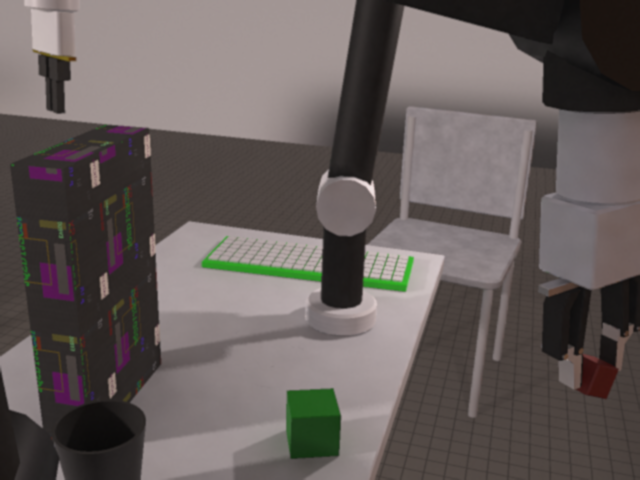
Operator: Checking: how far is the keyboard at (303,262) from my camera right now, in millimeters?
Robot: 1260 millimetres
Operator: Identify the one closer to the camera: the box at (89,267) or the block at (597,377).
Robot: the block
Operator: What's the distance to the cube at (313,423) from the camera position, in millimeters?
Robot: 775 millimetres
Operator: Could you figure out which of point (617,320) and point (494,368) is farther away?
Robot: point (494,368)
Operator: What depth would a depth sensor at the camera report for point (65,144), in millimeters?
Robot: 761 millimetres
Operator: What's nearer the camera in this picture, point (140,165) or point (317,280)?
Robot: point (140,165)
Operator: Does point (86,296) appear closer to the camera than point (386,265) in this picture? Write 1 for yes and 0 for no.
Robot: 1
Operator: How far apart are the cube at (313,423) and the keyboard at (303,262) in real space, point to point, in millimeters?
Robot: 510 millimetres
